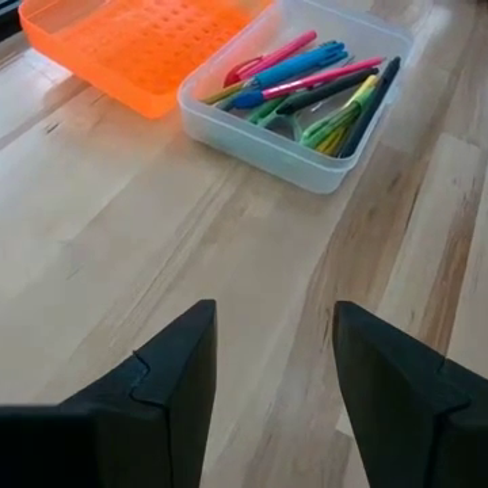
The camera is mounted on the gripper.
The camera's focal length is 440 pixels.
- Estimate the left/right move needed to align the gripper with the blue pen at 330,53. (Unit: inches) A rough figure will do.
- Best guess: 3 in right.
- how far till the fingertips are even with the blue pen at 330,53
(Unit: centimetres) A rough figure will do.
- Still 34 cm.
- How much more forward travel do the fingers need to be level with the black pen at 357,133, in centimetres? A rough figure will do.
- 23 cm forward.
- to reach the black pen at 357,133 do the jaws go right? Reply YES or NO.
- YES
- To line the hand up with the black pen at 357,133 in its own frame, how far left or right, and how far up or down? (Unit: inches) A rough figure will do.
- You'd move 3 in right and 1 in up.
